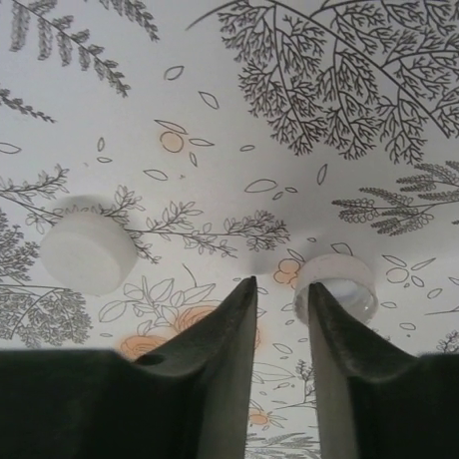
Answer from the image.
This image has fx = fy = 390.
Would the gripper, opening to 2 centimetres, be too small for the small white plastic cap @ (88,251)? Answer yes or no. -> yes
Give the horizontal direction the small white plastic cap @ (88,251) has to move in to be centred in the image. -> right
